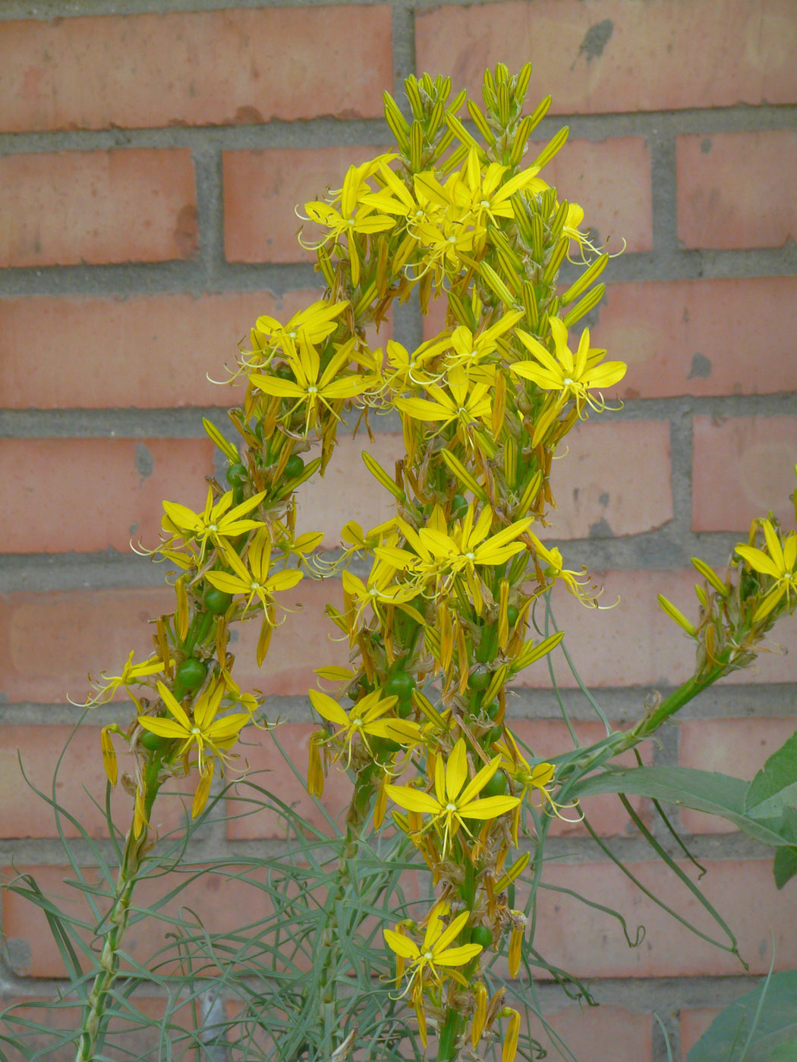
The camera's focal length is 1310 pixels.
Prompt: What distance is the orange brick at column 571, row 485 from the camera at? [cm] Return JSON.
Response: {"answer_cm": 75.7}

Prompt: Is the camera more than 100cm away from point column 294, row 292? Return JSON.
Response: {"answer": false}

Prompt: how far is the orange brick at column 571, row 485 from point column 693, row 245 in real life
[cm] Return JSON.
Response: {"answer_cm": 15.2}

